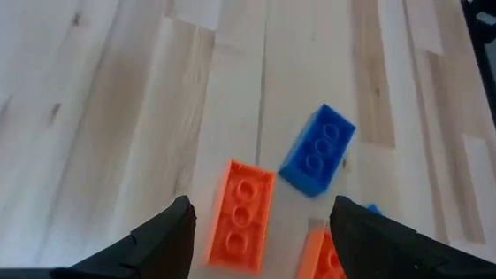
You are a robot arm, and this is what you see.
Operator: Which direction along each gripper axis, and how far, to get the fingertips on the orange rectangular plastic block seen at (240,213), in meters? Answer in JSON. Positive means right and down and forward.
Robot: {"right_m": -0.007, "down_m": 0.034, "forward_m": 0.057}
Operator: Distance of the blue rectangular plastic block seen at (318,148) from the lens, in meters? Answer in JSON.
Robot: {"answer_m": 0.212}
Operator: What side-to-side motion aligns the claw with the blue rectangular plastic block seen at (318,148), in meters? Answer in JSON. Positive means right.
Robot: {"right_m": 0.051}
